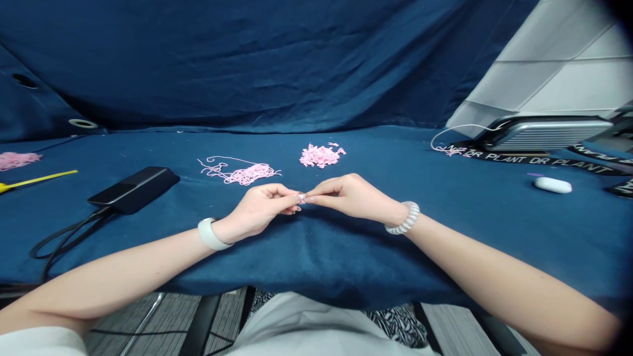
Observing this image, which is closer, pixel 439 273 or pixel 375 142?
pixel 439 273

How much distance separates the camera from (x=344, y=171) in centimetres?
41.7

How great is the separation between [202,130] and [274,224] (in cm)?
64.0

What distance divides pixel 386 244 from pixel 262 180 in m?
0.293

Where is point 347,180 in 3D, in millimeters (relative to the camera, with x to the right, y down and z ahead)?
(39, 4, 207)

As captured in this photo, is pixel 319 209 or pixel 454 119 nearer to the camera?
pixel 319 209

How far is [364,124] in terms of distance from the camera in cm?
65.6

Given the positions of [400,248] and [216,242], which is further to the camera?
[400,248]

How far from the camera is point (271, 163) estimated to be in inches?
17.12

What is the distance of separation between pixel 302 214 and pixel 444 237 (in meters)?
0.189

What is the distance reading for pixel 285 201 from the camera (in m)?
0.219

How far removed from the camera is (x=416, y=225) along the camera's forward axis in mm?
193

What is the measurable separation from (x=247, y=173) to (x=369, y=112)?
522mm

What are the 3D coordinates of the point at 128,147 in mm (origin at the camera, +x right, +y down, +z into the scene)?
(-670, -144, 503)

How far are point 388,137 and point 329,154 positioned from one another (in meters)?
0.290

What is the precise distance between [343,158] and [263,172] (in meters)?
0.230

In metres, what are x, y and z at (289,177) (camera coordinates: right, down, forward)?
(-0.066, -0.002, 0.385)

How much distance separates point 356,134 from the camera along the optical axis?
2.039 ft

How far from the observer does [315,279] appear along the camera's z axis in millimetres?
201

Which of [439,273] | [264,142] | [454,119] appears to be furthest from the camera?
[454,119]

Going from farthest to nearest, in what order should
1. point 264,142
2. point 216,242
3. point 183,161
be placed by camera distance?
point 264,142 → point 183,161 → point 216,242

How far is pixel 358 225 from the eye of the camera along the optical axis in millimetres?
278

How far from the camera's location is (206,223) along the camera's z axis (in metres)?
0.190
